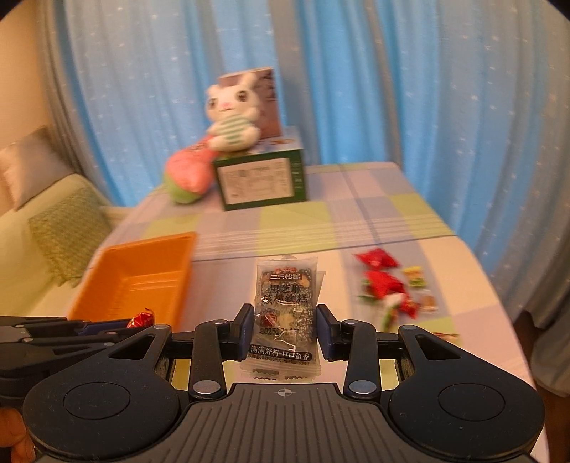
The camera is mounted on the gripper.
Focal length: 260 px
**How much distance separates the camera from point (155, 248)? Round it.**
45 cm

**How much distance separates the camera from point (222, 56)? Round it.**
71 cm

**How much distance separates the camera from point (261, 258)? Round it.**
47 cm

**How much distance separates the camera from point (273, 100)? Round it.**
59 cm

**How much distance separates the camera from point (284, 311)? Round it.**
14 cm

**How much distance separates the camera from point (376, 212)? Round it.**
54 cm

